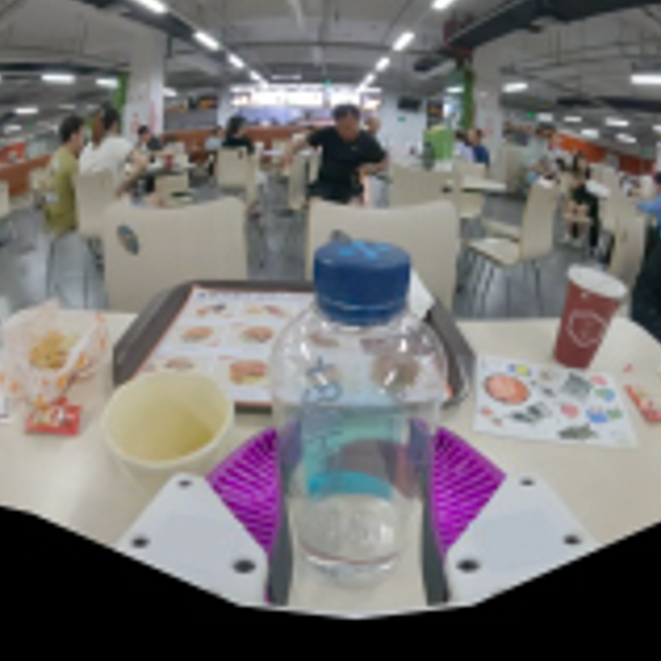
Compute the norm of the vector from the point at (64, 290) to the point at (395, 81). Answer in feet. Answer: 21.8 feet
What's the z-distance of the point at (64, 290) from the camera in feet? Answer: 7.6 feet
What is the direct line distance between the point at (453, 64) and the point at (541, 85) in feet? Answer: 6.2 feet
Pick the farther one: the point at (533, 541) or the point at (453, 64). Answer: the point at (453, 64)
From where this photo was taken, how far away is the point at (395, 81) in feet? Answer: 19.1 feet
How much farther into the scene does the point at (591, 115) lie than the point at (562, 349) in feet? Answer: 15.1 feet
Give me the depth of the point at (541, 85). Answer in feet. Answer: 16.8 feet
